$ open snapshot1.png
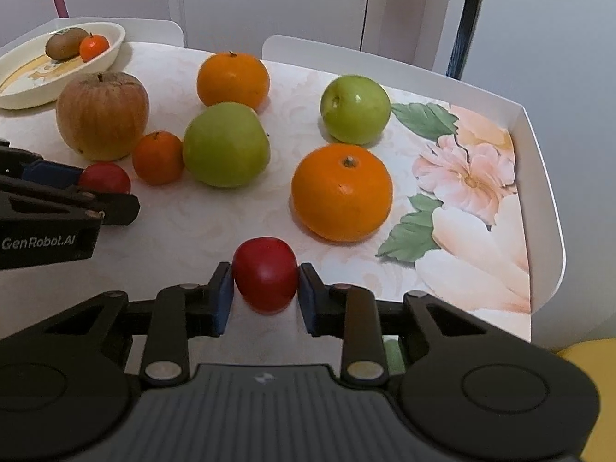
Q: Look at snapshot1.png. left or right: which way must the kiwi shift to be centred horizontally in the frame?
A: right
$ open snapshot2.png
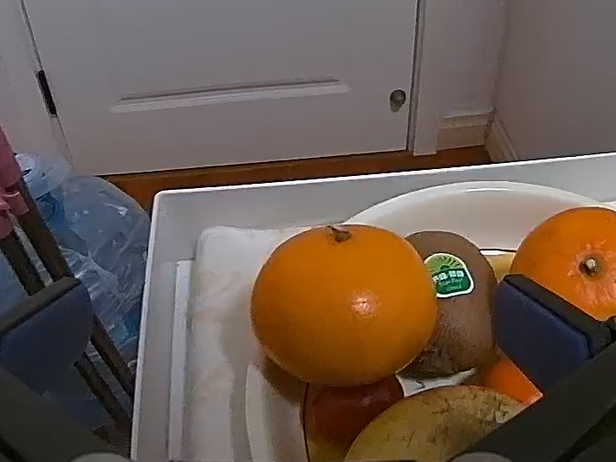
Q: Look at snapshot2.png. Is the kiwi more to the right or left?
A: right
